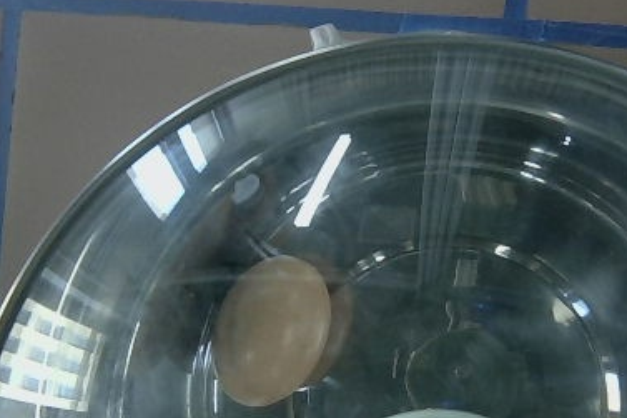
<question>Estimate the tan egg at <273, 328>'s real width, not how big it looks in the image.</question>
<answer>Roughly 39 millimetres.</answer>
